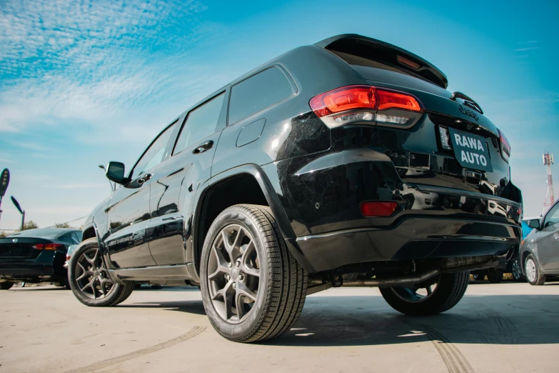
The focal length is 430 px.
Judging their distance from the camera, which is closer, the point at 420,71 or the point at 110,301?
the point at 420,71

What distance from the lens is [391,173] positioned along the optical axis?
2082 mm

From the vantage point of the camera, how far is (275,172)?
92.7 inches

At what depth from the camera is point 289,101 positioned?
2.49 metres

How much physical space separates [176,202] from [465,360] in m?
2.19

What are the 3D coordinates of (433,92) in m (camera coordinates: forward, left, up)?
(2.60, -0.93, 0.57)

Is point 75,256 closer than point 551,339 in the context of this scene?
No

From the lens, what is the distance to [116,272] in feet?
14.1

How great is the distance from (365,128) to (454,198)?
0.60 metres

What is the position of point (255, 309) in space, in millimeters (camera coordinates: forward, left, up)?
(2338, 128, -663)

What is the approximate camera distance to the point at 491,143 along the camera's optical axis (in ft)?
8.91

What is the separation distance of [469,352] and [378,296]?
144 inches

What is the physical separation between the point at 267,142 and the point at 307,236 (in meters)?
0.61

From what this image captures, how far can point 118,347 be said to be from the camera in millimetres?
2523

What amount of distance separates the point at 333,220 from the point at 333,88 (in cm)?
70

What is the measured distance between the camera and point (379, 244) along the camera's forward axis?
6.79ft

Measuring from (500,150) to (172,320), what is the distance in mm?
2817

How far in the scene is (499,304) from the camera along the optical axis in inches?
169

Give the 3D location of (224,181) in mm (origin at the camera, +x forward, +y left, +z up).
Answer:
(2818, 359, 30)

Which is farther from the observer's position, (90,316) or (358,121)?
(90,316)

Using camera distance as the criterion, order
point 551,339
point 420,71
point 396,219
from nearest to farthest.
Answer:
point 396,219 → point 551,339 → point 420,71

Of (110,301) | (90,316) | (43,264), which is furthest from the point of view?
(43,264)

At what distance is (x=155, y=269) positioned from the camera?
3.58 metres
